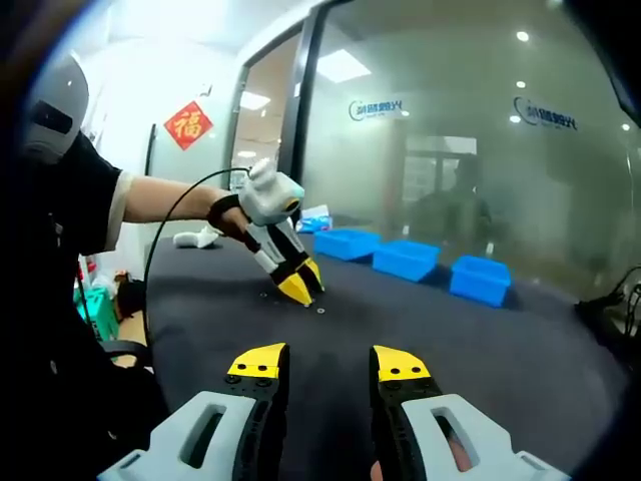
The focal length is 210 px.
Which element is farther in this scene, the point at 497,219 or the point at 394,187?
the point at 394,187

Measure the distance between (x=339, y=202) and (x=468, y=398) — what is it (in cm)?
81.2

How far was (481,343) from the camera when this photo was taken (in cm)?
19.4

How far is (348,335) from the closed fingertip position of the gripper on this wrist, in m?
0.10

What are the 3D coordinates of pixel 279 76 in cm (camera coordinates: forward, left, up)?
(112.7, 36.3, 122.8)

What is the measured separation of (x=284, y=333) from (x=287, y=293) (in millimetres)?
65

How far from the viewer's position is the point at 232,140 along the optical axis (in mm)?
1547

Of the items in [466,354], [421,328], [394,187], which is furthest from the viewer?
[394,187]

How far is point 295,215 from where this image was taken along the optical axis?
103.1cm

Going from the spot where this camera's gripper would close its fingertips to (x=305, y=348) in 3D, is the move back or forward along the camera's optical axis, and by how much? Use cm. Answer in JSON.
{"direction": "forward", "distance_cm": 6.5}

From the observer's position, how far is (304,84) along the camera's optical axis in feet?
2.83

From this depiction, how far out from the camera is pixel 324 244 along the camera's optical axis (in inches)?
21.35

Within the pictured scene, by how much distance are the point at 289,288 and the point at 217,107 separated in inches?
74.45

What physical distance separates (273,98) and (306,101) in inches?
19.79

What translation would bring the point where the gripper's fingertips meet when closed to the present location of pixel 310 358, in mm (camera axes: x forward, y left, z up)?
(52, 29, -48)

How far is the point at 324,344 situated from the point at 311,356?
24 mm

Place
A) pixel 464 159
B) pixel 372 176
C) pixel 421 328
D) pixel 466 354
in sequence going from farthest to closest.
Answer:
1. pixel 372 176
2. pixel 464 159
3. pixel 421 328
4. pixel 466 354

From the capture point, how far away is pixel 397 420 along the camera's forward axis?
1.95 inches

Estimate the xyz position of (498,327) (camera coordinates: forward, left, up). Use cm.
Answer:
(22.3, -24.6, -11.6)

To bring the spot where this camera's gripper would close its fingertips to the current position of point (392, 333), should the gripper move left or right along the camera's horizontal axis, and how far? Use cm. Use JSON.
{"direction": "right", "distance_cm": 6.1}

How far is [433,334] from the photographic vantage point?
223 millimetres

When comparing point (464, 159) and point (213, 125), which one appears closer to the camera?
point (464, 159)

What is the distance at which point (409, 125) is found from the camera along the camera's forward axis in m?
0.61

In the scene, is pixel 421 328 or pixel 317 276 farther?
pixel 317 276

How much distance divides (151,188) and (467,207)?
742 millimetres

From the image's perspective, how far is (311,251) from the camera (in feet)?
1.91

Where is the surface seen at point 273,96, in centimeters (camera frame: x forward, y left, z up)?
(119.0, 40.1, 107.0)
